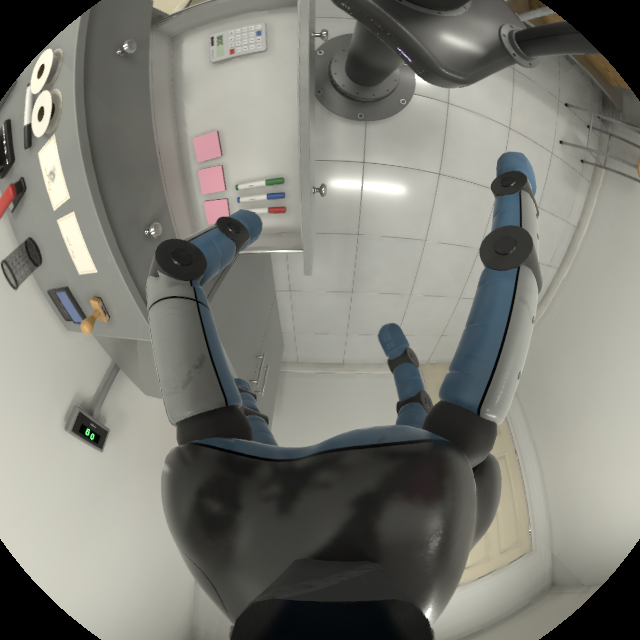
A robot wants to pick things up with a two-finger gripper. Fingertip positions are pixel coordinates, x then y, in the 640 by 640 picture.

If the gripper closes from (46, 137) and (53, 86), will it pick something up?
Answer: Yes

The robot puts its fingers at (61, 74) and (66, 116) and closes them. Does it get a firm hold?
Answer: No

